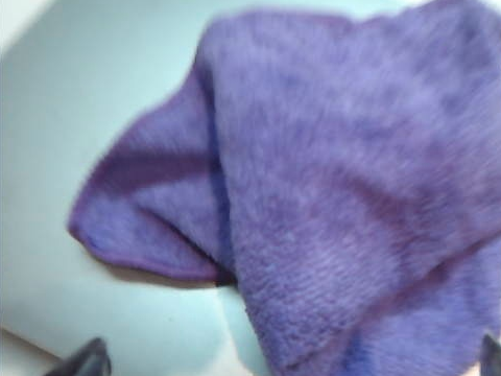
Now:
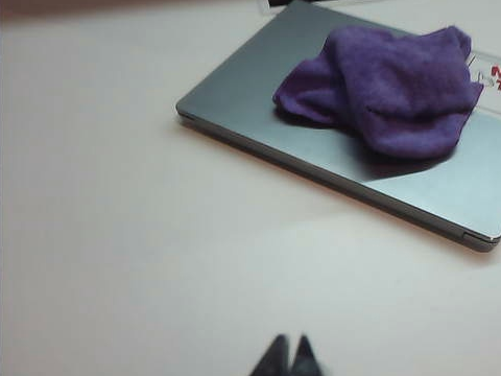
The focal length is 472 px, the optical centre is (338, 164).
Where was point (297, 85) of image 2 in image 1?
[131, 174]
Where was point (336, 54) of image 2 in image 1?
[213, 118]
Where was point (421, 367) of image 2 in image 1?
out of view
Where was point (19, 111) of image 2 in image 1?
out of view
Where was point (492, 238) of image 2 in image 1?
out of view
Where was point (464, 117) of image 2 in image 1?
out of view
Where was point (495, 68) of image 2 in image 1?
out of view
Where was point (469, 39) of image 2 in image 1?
out of view
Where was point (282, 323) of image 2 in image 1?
out of view
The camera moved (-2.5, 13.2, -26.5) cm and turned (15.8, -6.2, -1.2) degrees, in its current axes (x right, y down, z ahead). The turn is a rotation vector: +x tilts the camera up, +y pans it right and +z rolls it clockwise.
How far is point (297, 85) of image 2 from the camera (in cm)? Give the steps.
In image 1: (131, 174)
Lens distortion: small
Without the rotation = (131, 174) rotated by (-15.8, 6.2, 1.2) degrees = (181, 301)
Parallax in y = 301 − 85 = 216 px
Pixels from centre = 301 − 164 = 137 px
Depth = (focal length × move down − pixels from centre × move ahead) / parallax = (472 × 13.2 − 137 × (-26.5)) / 216 = (6230.4 − (-3630.5)) / 216 = 9860.9 / 216 = 45.7 cm
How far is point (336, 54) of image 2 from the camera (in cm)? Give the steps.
In image 1: (213, 118)
Lens distortion: small
Without the rotation = (213, 118) rotated by (-15.8, 6.2, 1.2) degrees = (265, 247)
Parallax in y = 247 − 54 = 193 px
Pixels from centre = 247 − 164 = 83 px
Depth = (focal length × move down − pixels from centre × move ahead) / parallax = (472 × 13.2 − 83 × (-26.5)) / 193 = (6230.4 − (-2199.5)) / 193 = 8429.9 / 193 = 43.7 cm
